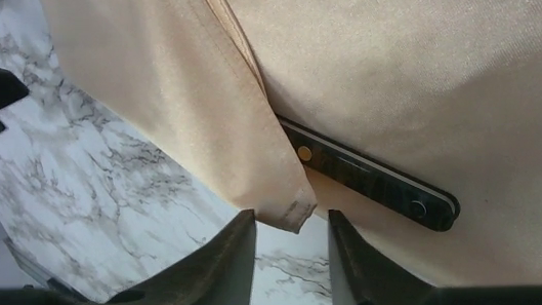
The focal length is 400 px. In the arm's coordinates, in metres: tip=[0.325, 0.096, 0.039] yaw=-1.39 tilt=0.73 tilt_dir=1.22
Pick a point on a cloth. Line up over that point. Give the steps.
Cloth: pixel (455, 48)
Where the gripper would land: (297, 214)
Offset right in the image: about 0.042 m
Offset up in the image: about 0.064 m
Image right, in the arm's axes = (cos(yaw), sin(yaw)) = (cos(-1.39), sin(-1.39)) = (0.180, -0.984)
Image up, in the arm's axes = (-sin(yaw), cos(yaw)) = (0.984, 0.180)
Move = offset right * image right + offset up * image up = 0.042 * (0.180, -0.984) + 0.064 * (0.984, 0.180) = (0.071, -0.030) m
New position = tip + move = (0.325, 0.096) + (0.071, -0.030) = (0.396, 0.066) m
Distance to move = sqrt(0.071^2 + (-0.030)^2) = 0.077 m
Lined up before the move (within 0.02 m)? 0.077 >= 0.02, so no
